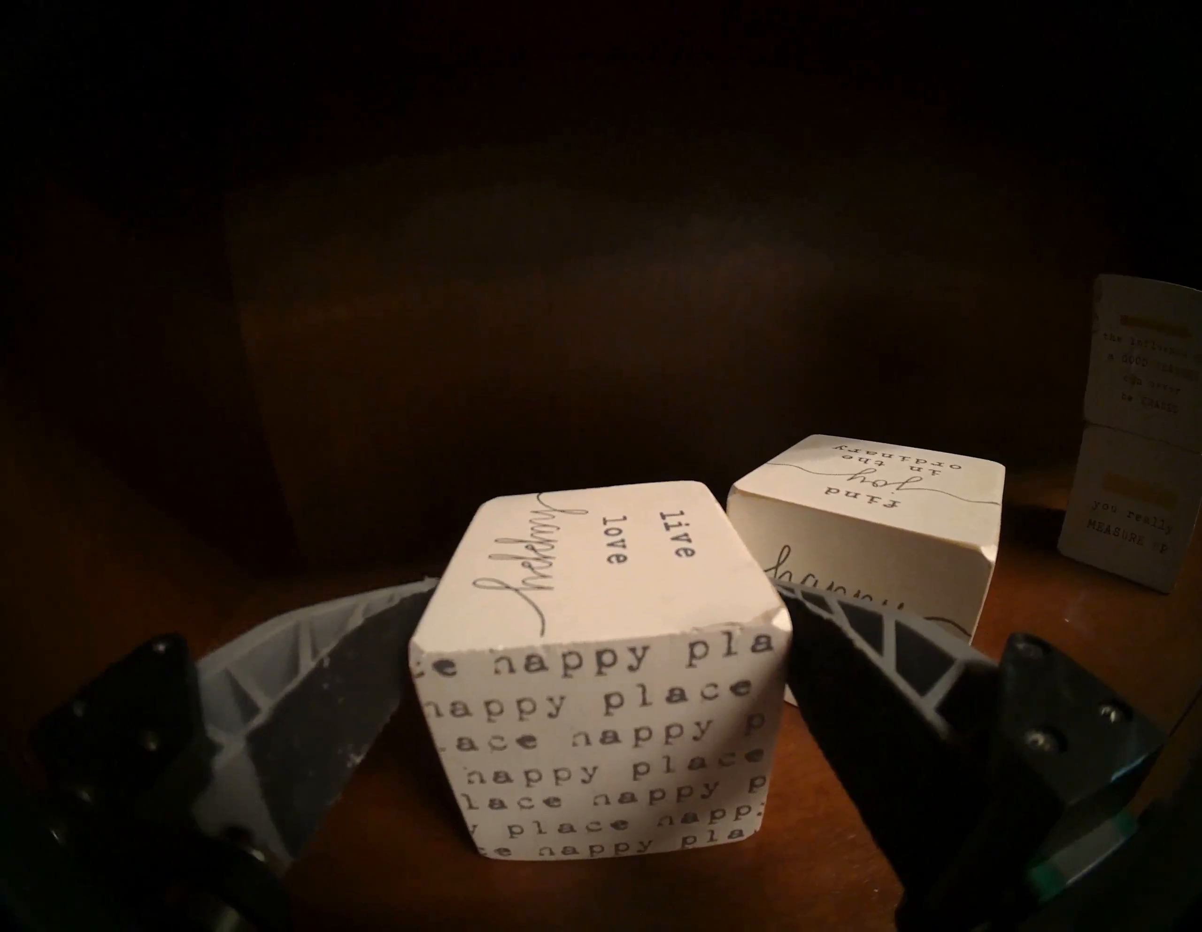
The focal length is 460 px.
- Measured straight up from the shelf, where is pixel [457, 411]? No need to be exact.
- 0.08m
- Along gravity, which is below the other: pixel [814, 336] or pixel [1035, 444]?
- Pixel [1035, 444]
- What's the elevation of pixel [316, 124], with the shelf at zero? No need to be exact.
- 0.27m
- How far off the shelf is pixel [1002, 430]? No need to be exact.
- 0.02m
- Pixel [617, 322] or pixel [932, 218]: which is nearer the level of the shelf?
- Pixel [617, 322]
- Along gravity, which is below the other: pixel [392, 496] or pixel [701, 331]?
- Pixel [392, 496]
